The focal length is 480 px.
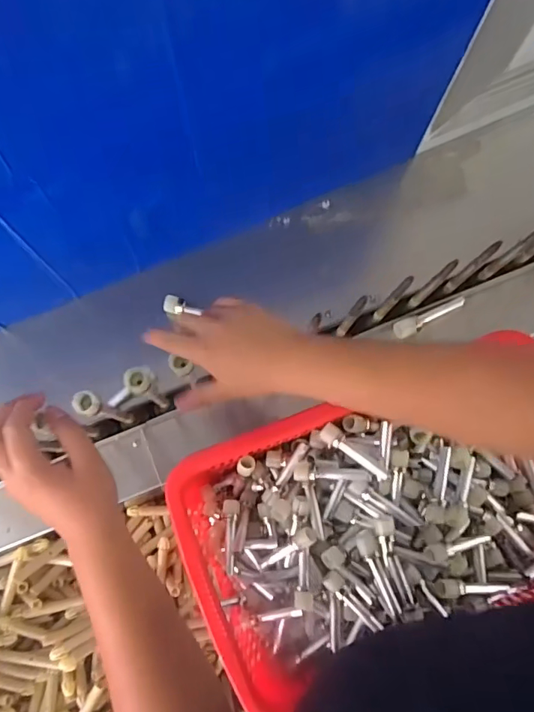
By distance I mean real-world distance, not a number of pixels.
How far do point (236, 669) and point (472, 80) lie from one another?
2.456 ft

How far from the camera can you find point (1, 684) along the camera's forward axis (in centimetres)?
53.0

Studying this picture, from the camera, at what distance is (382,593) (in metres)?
0.568

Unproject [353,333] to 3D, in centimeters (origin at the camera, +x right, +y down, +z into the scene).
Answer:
(11.3, -2.1, 67.7)

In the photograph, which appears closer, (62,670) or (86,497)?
(86,497)

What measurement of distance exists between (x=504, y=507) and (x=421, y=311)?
0.282 metres

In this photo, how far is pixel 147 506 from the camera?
68.3 centimetres

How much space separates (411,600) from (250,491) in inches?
9.54

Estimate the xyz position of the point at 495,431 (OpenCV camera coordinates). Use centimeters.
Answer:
(18.6, 6.8, 41.5)

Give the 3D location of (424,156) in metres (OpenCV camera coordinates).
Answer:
(0.208, -0.261, 0.730)

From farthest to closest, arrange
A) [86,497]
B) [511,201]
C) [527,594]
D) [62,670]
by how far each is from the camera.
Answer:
1. [511,201]
2. [527,594]
3. [62,670]
4. [86,497]

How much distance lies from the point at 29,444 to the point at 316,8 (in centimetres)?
70.9

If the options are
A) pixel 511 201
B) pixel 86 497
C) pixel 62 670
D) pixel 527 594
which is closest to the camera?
pixel 86 497

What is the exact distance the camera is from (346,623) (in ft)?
1.920

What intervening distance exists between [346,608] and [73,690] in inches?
14.82

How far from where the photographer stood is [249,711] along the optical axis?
51.5 cm

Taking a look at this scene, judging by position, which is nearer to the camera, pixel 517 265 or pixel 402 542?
pixel 402 542

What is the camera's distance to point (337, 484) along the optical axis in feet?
2.035

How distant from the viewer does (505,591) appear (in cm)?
58.9

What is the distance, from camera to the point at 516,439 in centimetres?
40.6

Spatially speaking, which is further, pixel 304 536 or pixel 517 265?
pixel 517 265

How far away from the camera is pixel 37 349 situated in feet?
2.383

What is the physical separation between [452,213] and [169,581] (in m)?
0.657
